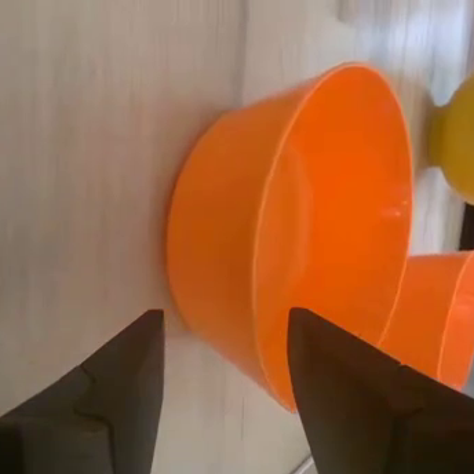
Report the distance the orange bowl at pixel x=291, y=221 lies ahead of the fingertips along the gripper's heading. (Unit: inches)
4.0 inches
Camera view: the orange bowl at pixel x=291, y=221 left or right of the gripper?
right
